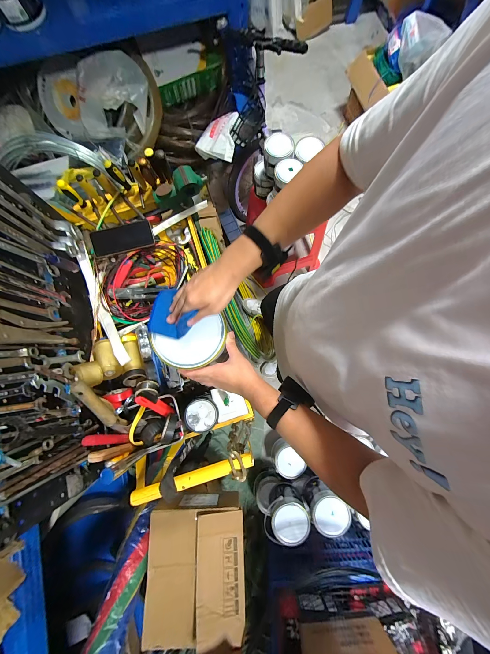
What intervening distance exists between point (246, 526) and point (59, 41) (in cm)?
203.9

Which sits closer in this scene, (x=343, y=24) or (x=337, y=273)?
(x=337, y=273)

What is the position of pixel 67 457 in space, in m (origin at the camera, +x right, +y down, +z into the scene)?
(-0.301, 0.222, 0.396)

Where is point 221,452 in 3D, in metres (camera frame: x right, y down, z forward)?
(-0.122, 0.643, 1.199)

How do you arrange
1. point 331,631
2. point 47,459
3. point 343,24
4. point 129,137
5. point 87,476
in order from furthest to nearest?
1. point 343,24
2. point 129,137
3. point 331,631
4. point 87,476
5. point 47,459

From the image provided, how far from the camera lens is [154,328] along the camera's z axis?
459 mm

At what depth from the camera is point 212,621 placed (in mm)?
690

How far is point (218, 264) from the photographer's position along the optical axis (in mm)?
388

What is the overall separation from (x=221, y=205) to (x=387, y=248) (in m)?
1.60

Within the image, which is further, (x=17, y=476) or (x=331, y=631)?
(x=331, y=631)

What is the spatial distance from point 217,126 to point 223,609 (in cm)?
176.8

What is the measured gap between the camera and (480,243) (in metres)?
0.15

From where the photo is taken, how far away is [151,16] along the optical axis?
78.4 cm

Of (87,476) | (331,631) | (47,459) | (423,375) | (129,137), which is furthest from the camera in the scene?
(129,137)

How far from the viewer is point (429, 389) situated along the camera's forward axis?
0.17 metres

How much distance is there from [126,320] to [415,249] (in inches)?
24.94

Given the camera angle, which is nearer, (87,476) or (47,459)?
(47,459)

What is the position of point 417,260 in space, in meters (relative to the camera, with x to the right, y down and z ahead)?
(0.135, -0.052, 0.183)

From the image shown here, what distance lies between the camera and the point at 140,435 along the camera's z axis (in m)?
0.54

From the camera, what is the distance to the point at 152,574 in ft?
2.42

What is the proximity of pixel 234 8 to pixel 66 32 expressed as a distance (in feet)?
1.87

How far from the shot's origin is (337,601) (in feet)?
2.52

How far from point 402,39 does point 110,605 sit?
8.045 ft
